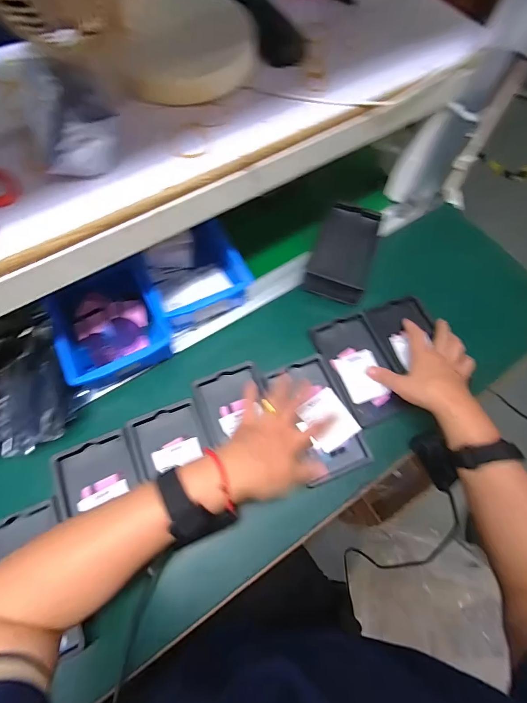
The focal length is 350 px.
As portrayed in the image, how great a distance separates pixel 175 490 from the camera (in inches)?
12.58

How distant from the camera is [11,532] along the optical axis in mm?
400

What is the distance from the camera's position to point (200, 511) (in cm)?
32.3

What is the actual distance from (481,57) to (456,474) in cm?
50.0

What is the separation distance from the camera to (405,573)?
1000 mm

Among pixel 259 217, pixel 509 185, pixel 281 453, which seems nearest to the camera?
pixel 281 453

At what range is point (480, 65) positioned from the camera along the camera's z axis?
1.406ft

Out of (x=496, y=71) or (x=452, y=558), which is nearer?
(x=496, y=71)

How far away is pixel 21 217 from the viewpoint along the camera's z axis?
12.33 inches

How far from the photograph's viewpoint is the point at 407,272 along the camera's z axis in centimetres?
82.0

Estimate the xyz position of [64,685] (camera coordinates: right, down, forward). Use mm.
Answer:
(-196, 329, 345)

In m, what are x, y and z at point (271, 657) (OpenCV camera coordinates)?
(0.007, 0.252, 0.289)

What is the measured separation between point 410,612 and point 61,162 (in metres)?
1.26

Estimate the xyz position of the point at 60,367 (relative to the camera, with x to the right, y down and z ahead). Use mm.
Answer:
(-248, 20, 425)

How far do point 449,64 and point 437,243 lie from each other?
385mm

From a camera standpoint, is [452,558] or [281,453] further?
[452,558]

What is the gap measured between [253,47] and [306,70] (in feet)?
0.21

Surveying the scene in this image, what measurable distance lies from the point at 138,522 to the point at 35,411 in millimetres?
209

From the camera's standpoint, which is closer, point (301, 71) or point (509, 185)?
point (301, 71)

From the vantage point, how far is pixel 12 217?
0.31 m

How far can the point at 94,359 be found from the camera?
49.4cm

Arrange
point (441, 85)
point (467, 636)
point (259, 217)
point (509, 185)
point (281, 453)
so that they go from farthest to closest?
point (509, 185) > point (467, 636) > point (259, 217) > point (441, 85) > point (281, 453)

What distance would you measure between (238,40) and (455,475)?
0.56 m
